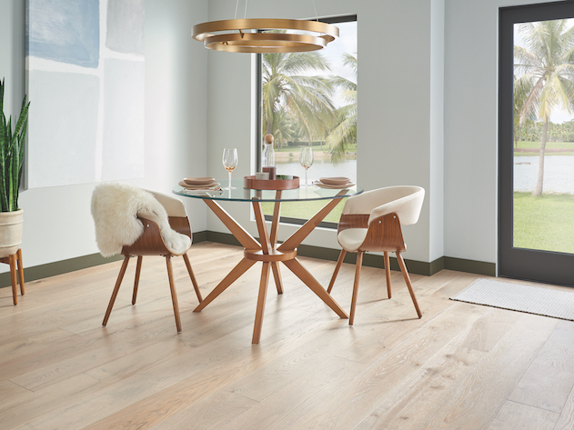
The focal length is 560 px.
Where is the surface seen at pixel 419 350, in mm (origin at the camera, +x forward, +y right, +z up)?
(2892, 688, -702)

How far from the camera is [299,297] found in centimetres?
381

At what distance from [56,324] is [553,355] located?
275 cm

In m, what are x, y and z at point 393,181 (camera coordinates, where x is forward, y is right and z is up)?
(4.61, 0.88, 0.28)

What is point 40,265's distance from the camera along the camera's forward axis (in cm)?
431

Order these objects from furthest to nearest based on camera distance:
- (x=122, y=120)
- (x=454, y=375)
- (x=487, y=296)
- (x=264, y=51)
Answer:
(x=122, y=120)
(x=487, y=296)
(x=264, y=51)
(x=454, y=375)

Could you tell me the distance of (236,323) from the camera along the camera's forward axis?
332cm

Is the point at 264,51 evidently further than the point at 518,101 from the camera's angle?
No

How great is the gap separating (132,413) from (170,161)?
3489mm

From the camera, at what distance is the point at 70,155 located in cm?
440

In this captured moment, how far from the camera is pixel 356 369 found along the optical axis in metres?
2.65

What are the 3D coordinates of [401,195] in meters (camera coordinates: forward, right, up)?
(3.68, 0.76, 0.13)

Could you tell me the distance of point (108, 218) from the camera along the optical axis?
3038 millimetres

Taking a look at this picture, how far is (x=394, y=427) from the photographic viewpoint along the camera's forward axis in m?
2.12

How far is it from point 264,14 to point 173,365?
12.1ft

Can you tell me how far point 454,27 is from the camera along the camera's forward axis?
447 centimetres

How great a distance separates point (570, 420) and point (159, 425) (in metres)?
1.59

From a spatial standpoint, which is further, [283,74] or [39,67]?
[283,74]

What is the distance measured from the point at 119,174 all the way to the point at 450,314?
2.97 metres

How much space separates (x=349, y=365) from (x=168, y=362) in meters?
0.88

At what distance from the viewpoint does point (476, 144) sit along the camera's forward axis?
443 cm

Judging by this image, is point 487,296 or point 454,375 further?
point 487,296

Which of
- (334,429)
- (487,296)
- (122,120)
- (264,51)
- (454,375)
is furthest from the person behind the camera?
(122,120)
